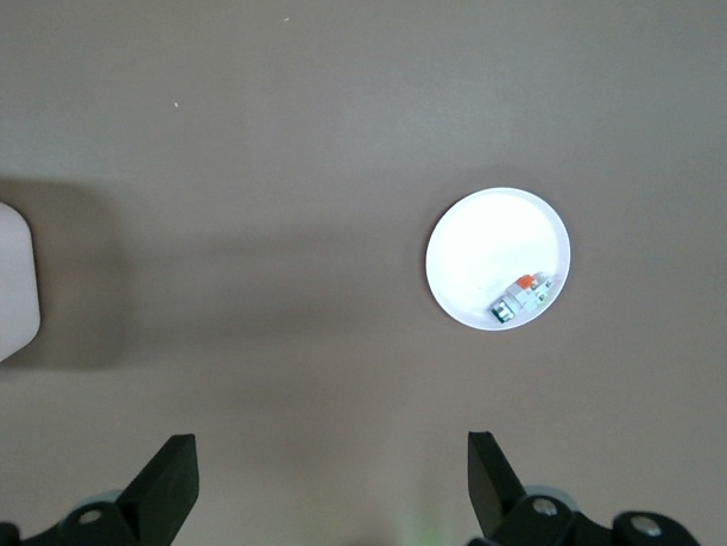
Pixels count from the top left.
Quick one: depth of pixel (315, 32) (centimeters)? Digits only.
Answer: 54.3
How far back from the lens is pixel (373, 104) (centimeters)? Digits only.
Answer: 56.1
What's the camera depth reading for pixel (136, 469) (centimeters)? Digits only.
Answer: 66.3
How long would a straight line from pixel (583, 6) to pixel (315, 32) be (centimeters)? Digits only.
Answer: 31.9
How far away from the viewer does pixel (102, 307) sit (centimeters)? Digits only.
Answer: 61.2
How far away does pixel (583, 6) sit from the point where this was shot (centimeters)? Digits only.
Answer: 54.0
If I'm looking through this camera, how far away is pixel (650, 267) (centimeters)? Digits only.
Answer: 60.7
